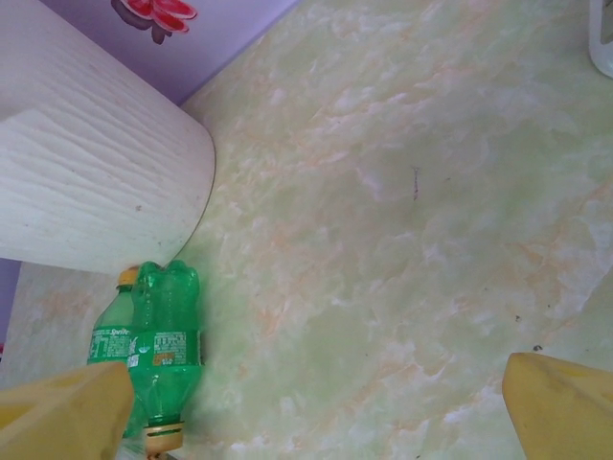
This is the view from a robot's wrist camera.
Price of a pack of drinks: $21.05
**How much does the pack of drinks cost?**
The pack of drinks costs $21.05.

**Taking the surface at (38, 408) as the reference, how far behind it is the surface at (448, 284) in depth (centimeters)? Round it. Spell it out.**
seventeen centimetres

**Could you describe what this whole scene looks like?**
A camera looks down at a pale green, marble-patterned surface with a yellow gripper finger at each lower corner. Two green plastic bottles lie at the lower left beside a large white ridged object. Behind it is a purple surface with a red flower design, and part of a whitish object shows at the top right.

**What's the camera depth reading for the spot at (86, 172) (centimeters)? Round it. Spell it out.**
thirty-one centimetres

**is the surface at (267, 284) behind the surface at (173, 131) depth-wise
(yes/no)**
no

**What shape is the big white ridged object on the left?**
Roughly cylindrical

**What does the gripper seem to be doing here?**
Possibly picking up empty bottles

